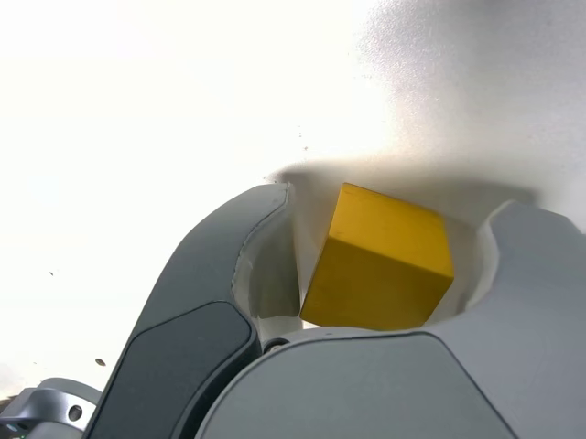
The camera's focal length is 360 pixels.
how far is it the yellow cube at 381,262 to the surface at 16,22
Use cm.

16.6 centimetres

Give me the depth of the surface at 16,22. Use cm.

14.0 centimetres

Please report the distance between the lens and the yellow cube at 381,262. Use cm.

10.9 centimetres

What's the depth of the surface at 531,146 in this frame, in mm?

117 millimetres

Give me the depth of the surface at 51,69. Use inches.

5.8 inches

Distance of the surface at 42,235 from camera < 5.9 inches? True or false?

False

